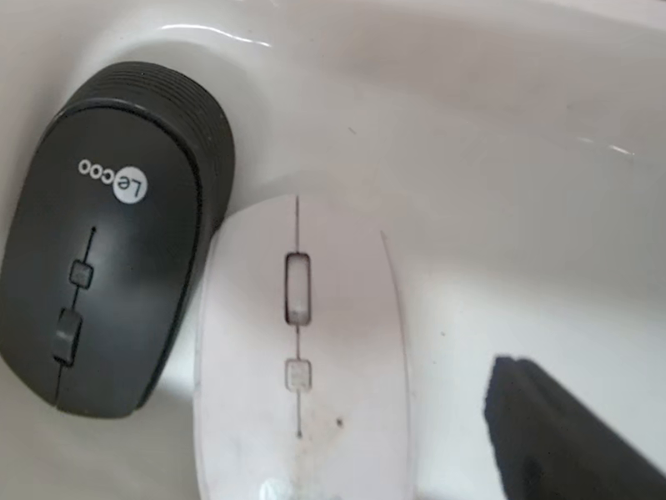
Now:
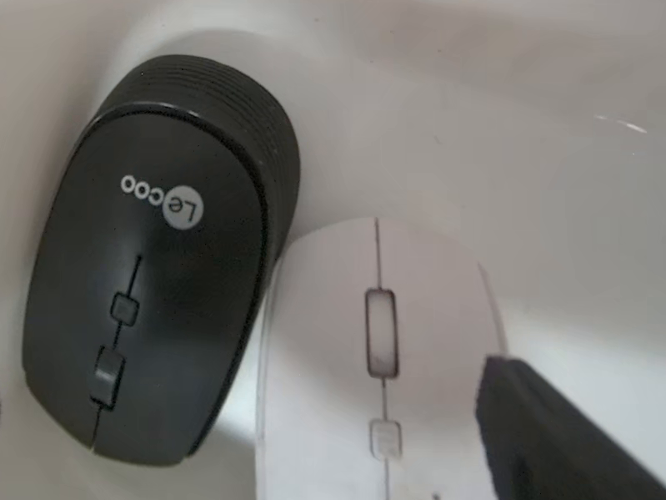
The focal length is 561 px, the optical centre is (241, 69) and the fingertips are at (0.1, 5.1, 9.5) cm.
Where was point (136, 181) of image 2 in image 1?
[91, 164]
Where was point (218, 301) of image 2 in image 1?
[161, 268]
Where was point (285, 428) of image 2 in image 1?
[217, 373]
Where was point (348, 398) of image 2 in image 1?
[268, 342]
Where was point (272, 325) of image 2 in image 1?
[207, 288]
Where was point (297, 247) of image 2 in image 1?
[232, 221]
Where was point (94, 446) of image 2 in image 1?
[57, 403]
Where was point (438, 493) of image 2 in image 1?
[341, 418]
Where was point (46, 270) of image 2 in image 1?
[16, 244]
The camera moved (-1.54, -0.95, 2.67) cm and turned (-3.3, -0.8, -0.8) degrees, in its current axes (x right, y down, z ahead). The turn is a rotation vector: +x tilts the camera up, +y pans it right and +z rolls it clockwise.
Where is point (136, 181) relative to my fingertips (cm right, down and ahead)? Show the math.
Match in image 1: (91, 164)
Lens distortion: small
Corrected for the turn = (91, 164) rotated by (3.3, 0.8, 0.8) degrees = (99, 129)
Disparity in y = 129 − 181 = -52 px
Pixels from centre = 129 − 69 = 60 px
Depth = (focal length × move down − pixels from centre × move ahead) / disparity = (561 × (-0.95) − 60 × 2.67) / (-52) = (-532.95 − 160.2) / (-52) = -693.15 / (-52) = 13.3 cm
Right of the camera ≈ -2.5 cm
Down from the camera ≈ 2.5 cm
From the fingertips = (right, down, depth) − fingertips = (-2.5, 2.5, 13.3) − (0.1, 5.1, 9.5) = (-2.6, -2.6, 3.8) cm
Would the fingertips close on that exact spot? no
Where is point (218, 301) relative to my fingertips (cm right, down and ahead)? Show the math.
Match in image 1: (161, 268)
Lens distortion: small
Corrected for the turn = (161, 268) rotated by (3.3, 0.8, 0.8) degrees = (168, 231)
Disparity in y = 231 − 301 = -70 px
Pixels from centre = 231 − 69 = 162 px
Depth = (focal length × move down − pixels from centre × move ahead) / disparity = (561 × (-0.95) − 162 × 2.67) / (-70) = (-532.95 − 432.54) / (-70) = -965.49 / (-70) = 13.8 cm
Right of the camera ≈ -0.5 cm
Down from the camera ≈ 5.3 cm
From the fingertips = (right, down, depth) − fingertips = (-0.5, 5.3, 13.8) − (0.1, 5.1, 9.5) = (-0.6, 0.2, 4.3) cm
Would the fingertips close on that exact spot? no
